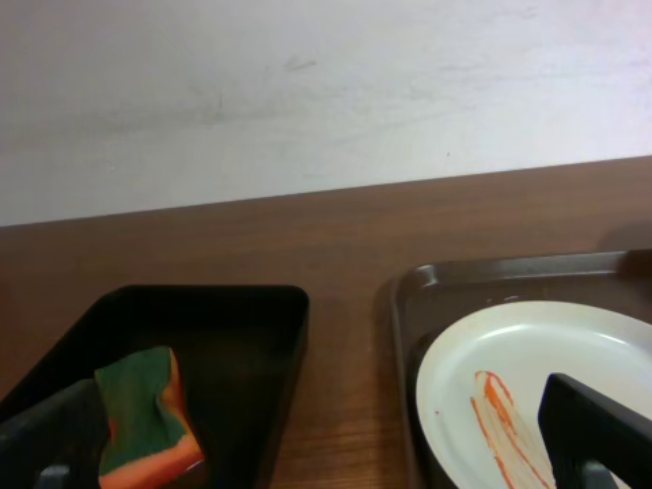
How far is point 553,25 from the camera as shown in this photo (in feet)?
1.711

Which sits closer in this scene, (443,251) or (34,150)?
(443,251)

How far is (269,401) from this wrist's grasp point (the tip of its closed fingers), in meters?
0.234

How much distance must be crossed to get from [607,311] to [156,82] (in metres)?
0.544

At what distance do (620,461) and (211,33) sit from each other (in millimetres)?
571

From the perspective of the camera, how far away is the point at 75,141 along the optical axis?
0.593m

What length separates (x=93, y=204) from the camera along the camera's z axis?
638 millimetres

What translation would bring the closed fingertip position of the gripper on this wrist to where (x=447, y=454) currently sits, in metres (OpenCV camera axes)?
(0.071, 0.087, 0.157)

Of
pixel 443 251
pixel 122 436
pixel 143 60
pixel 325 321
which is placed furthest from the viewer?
pixel 143 60

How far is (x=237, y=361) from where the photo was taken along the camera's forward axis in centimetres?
35.0

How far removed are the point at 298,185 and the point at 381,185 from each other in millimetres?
117

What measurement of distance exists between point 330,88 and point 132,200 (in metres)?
0.324

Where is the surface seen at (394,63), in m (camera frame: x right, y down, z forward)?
(0.085, -0.224, 0.543)

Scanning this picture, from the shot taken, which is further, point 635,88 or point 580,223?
point 635,88

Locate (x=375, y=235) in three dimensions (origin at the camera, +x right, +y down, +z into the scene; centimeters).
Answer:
(5.6, -1.0, 50.3)

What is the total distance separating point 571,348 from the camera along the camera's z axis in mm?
315

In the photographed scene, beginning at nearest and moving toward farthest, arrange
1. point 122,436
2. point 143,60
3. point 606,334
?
point 122,436, point 606,334, point 143,60

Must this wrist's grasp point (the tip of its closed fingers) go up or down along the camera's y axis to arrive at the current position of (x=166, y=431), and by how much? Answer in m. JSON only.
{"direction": "down", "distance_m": 0.080}

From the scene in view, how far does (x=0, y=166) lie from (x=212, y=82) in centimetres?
33.1

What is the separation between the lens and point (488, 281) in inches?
15.73

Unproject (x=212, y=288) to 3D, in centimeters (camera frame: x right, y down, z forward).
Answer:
(-9.6, 3.7, 37.3)

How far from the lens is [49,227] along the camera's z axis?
2.084 ft

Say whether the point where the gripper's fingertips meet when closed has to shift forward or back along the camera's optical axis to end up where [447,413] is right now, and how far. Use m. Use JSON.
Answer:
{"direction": "forward", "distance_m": 0.186}

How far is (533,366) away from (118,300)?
33.1 cm

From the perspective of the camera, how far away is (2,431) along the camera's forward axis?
69 mm

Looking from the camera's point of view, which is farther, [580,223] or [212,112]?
[212,112]

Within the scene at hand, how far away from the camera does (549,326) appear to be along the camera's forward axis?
1.072ft
